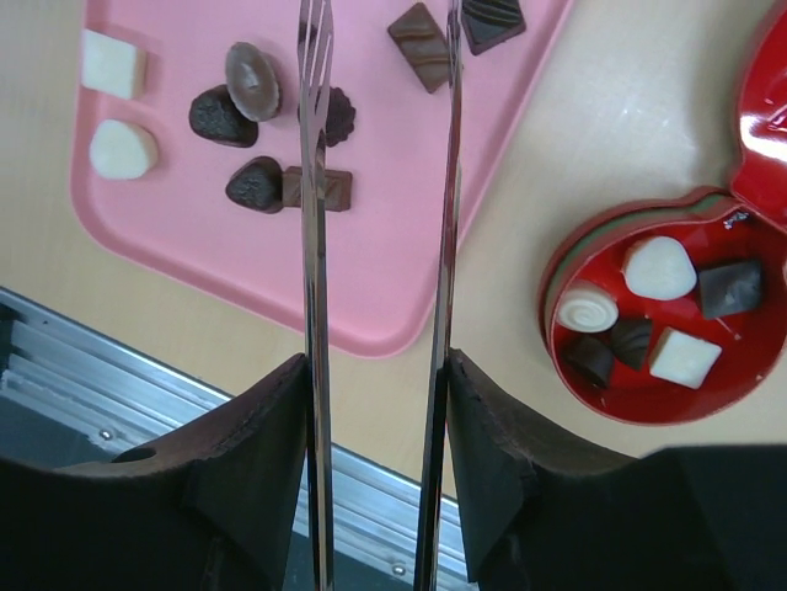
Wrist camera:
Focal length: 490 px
If this image were rotated 180 degrees, which side of the dark chocolate seen at (x=731, y=288) would the gripper be on, left or right?
=> right
Plotting raw top-origin pixel (x, y) centers on a standard y-up chart, which point sits nearer the chart's top, the lid seen at (x=760, y=177) or the dark chocolate seen at (x=731, y=288)?
=> the dark chocolate
With image rows numbered from the top starting at zero, is the row number of the lid seen at (x=760, y=177) smaller than that of the dark chocolate seen at (x=731, y=288)?
=> yes
On a round trip from its current spot to the dark chocolate seen at (x=731, y=288) and back, does the gripper's return leg head left in the camera view?
=> yes
